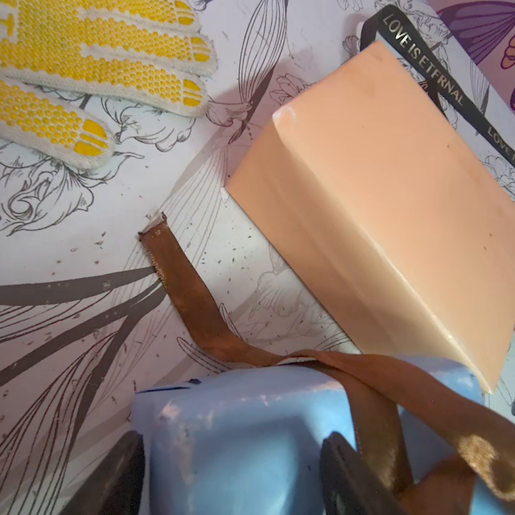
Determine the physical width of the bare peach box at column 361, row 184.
6.5 inches

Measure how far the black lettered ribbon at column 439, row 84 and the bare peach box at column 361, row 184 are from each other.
11.2 inches

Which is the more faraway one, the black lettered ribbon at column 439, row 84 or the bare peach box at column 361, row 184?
the black lettered ribbon

